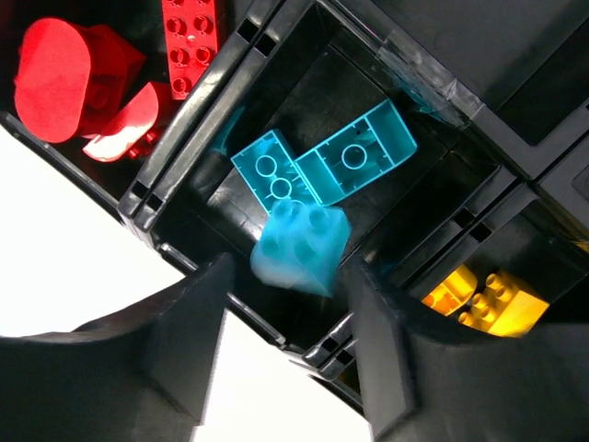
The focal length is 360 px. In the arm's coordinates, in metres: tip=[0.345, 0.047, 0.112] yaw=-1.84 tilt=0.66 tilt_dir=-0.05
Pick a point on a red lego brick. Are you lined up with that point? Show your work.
Red lego brick: at (135, 129)
Where the gripper would land if lowered vertically: (291, 259)
Error right in the image ≈ -0.105 m
Error up in the image ≈ 0.055 m
Image right, in the arm's axes = (cos(yaw), sin(yaw)) = (cos(-1.84), sin(-1.84)) = (-0.266, -0.964)
Image up, in the arm's axes = (-sin(yaw), cos(yaw)) = (0.964, -0.266)
Move = error right · image right + error up · image up = -0.105 · (-0.266, -0.964) + 0.055 · (0.964, -0.266) = (0.081, 0.087) m
Goal = tip + move = (0.345, 0.047) + (0.081, 0.087) = (0.426, 0.134) m
Distance to move = √(0.081² + 0.087²) = 0.119 m
Lined up (within 0.02 m)? 0.119 ≥ 0.02, so no
